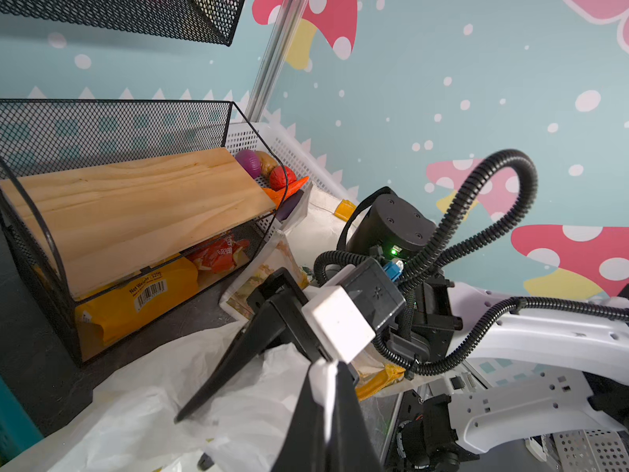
which farther point x=589, y=211 or point x=530, y=420 = point x=589, y=211
estimated depth of point x=540, y=26 (centimeters) = 41.2
point x=328, y=43 depth value (centimeters) = 60.1
point x=409, y=65 distance to camera (centimeters) = 53.3
farther object (point x=355, y=67 | point x=50, y=261) = point x=355, y=67
direct distance point x=530, y=420–point x=355, y=67 (centimeters) = 65.8
